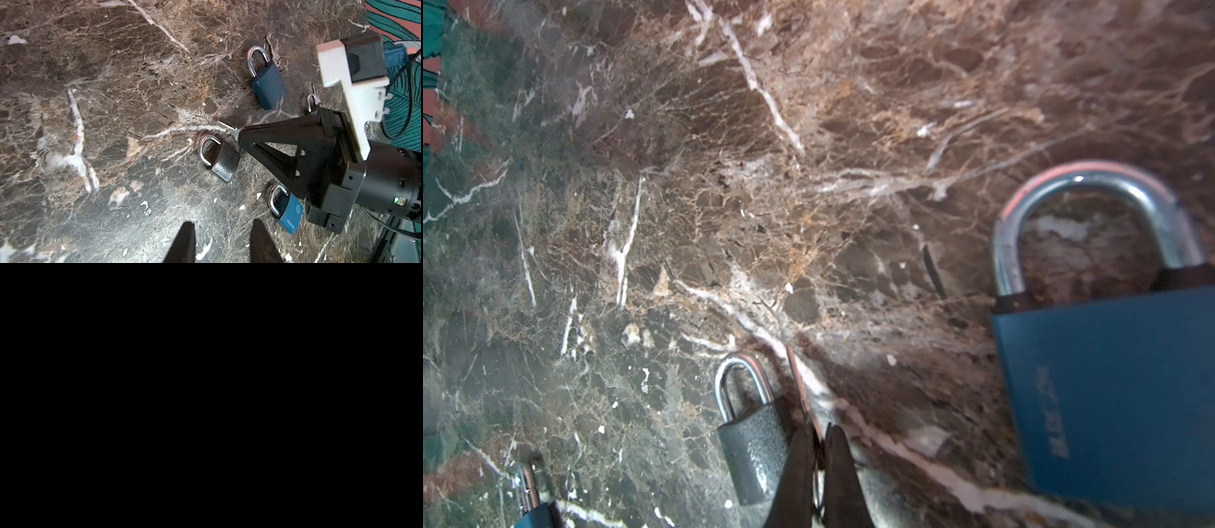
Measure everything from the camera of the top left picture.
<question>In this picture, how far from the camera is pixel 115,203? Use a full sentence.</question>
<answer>The distance between the camera and pixel 115,203 comes out to 19.4 cm.</answer>
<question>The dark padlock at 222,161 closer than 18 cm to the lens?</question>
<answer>No.</answer>
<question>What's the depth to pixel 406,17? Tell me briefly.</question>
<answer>The camera is separated from pixel 406,17 by 51.9 cm.</answer>
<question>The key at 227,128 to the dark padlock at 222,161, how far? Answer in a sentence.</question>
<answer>A straight line from the key at 227,128 to the dark padlock at 222,161 would be 3.7 cm long.</answer>
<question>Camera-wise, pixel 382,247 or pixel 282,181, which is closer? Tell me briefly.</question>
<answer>Depth-wise, of pixel 382,247 and pixel 282,181, the nearer is pixel 282,181.</answer>
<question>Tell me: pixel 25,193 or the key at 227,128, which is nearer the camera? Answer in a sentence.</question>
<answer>Of the key at 227,128 and pixel 25,193, the one nearer the lens is pixel 25,193.</answer>
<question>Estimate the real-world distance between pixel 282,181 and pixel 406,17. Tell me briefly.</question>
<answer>Between pixel 282,181 and pixel 406,17, the distance is 57.0 cm.</answer>
